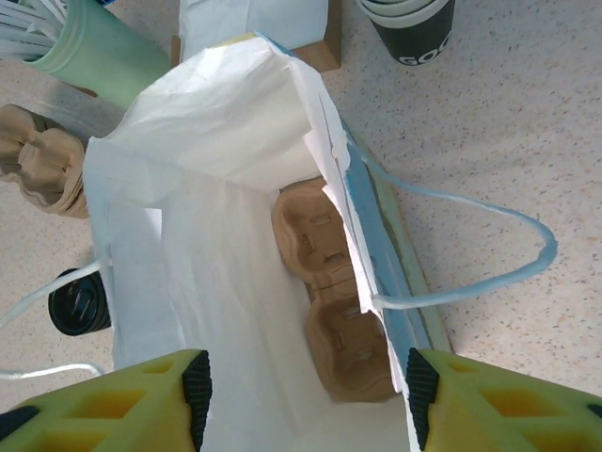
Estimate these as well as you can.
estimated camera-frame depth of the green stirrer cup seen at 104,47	437 mm
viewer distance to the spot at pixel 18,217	651 mm
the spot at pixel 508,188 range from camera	351 mm
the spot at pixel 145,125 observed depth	205 mm
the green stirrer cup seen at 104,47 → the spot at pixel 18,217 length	397 mm
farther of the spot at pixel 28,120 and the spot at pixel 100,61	The spot at pixel 28,120
